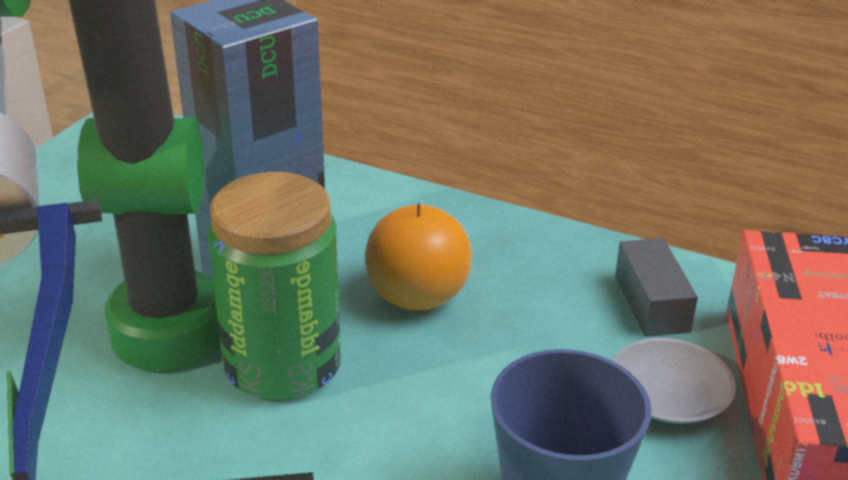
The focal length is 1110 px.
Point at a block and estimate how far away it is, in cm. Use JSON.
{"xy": [655, 287], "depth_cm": 75.4}
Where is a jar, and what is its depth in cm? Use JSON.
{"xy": [276, 284], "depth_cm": 64.5}
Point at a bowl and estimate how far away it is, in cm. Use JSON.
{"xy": [679, 378], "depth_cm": 72.0}
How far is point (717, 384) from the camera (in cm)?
70.8
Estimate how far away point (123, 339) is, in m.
0.711
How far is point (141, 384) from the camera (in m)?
0.714
